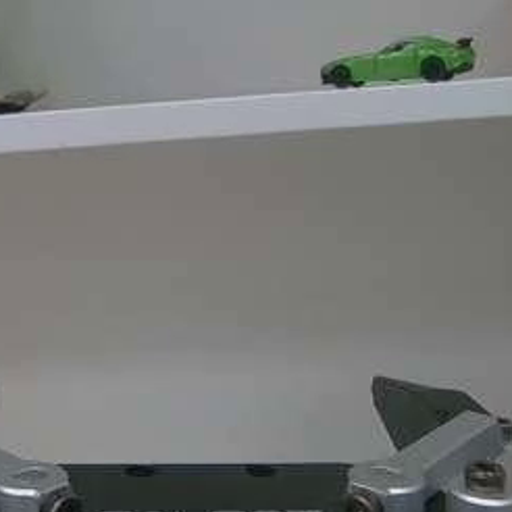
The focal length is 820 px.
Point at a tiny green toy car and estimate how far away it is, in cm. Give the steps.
Position in the image: (431, 59)
Edge pixels: (326, 65), (476, 55)
Size in pixels = √((476 - 326)² + (65 - 55)²) = 150 px
Physical size ≈ 7.8 cm
Depth = focal length × physical size / size in pixels = 820 × 7.8 / 150 = 42.6 cm
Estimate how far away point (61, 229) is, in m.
0.642
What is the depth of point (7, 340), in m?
0.655
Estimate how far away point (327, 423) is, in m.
0.660
